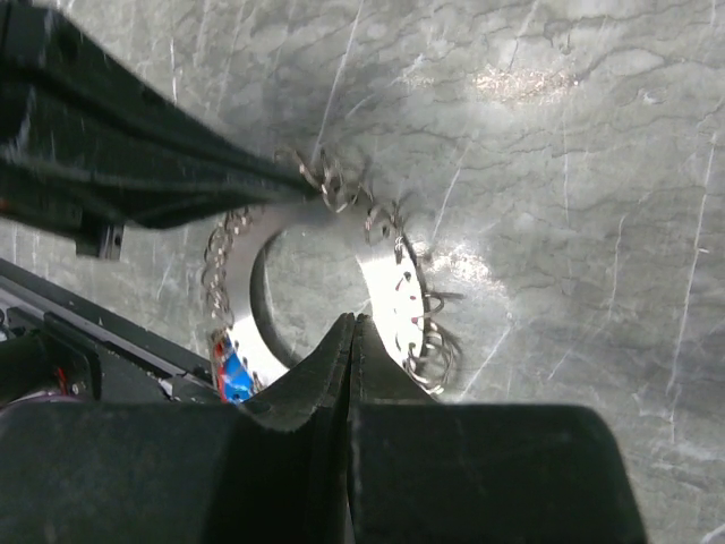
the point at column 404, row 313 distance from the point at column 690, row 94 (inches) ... 5
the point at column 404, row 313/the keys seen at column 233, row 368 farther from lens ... keys seen at column 233, row 368
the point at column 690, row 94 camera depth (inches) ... 5
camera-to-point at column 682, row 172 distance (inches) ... 6
